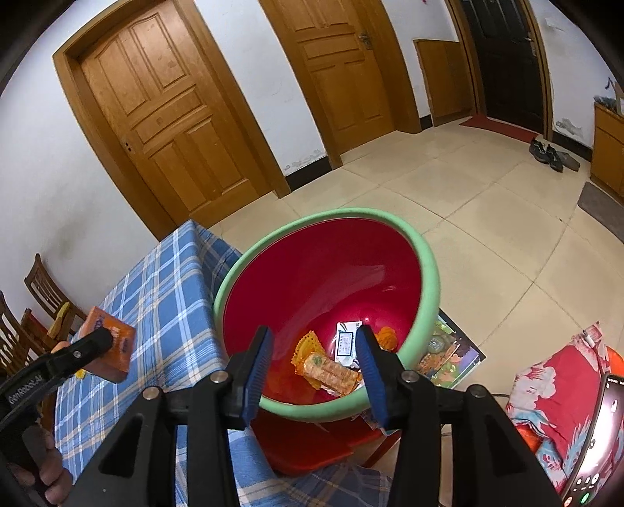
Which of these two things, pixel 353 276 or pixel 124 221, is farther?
pixel 124 221

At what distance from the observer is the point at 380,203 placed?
1.196 metres

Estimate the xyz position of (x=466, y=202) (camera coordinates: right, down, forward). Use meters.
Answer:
(0.762, -0.343, 0.974)

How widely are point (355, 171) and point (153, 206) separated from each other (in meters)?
1.444

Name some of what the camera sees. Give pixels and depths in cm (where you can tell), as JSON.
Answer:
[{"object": "red stool", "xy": [312, 449], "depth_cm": 21.7}, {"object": "yellow snack packet", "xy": [328, 374], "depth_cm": 34.7}, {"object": "white carton", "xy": [345, 341], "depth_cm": 42.4}, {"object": "box", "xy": [111, 343]}]

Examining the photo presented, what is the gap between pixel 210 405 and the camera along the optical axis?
0.062 meters

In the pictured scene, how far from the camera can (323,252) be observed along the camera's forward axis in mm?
342

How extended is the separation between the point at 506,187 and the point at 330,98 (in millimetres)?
1400

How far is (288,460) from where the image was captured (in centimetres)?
17.3

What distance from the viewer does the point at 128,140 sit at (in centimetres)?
109.5

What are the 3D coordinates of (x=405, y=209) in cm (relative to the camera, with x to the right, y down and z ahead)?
(46.0, -30.7, 109.5)

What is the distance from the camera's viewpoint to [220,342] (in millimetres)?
226

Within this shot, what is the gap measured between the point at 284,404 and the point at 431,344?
313 mm

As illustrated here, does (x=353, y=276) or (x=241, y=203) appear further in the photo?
(x=241, y=203)

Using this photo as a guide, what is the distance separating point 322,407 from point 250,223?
4.931ft

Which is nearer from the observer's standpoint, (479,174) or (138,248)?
(479,174)

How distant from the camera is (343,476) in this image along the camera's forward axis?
0.205m

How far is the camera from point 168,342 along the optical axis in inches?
8.68
